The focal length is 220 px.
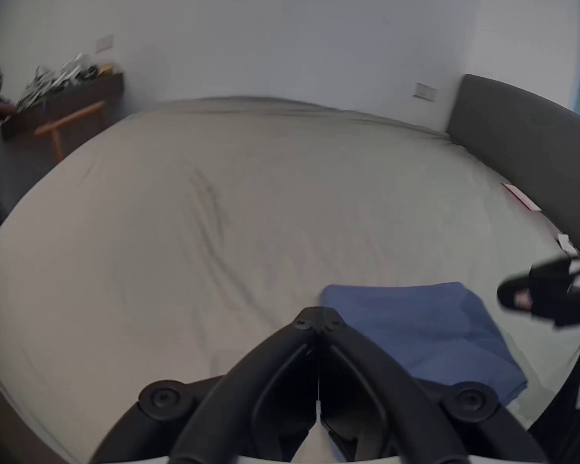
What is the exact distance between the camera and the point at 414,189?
507 millimetres

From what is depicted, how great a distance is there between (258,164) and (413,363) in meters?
0.502

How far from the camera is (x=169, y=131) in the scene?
2.207 feet

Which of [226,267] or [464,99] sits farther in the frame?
[464,99]

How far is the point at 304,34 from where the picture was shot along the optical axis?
0.879 m

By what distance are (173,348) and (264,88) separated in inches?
51.88

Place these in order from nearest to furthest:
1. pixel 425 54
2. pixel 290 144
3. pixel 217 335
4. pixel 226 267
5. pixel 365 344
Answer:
pixel 365 344
pixel 217 335
pixel 226 267
pixel 290 144
pixel 425 54

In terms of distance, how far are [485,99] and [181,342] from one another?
1662 millimetres

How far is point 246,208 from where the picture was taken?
386 millimetres

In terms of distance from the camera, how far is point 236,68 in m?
1.011

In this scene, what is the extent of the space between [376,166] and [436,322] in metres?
0.478

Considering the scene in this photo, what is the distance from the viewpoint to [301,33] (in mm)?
876

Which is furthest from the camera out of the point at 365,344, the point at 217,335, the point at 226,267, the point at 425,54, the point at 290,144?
the point at 425,54

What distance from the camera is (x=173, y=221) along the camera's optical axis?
0.345m

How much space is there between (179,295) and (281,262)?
14.5 centimetres

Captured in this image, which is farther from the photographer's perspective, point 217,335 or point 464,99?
point 464,99

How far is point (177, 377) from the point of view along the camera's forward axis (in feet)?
0.589

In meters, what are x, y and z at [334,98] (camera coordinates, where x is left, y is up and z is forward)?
(-0.254, 0.811, 1.144)

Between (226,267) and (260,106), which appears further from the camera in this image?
(260,106)

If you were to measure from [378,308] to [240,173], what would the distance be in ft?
1.283

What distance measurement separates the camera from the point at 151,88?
1.031 m

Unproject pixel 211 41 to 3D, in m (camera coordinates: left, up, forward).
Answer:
(0.494, 1.052, 0.881)

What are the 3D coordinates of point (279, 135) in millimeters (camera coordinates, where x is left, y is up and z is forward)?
(40, 324, 695)
